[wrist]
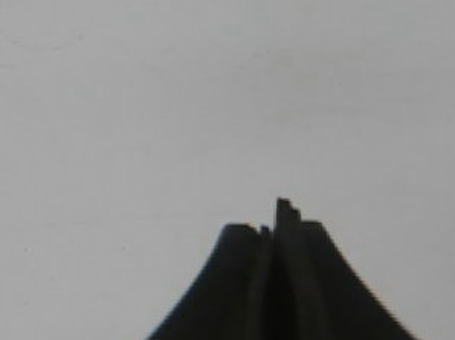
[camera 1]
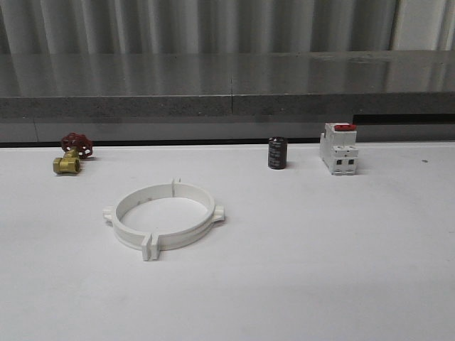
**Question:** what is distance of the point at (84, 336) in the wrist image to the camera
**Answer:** 31.0cm

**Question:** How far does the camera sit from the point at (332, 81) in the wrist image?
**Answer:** 37.2cm

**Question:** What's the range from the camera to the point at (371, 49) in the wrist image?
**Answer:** 38.3cm

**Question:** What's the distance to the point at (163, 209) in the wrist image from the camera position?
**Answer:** 33.6cm

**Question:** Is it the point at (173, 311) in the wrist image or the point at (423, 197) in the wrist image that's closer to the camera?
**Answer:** The point at (173, 311) in the wrist image

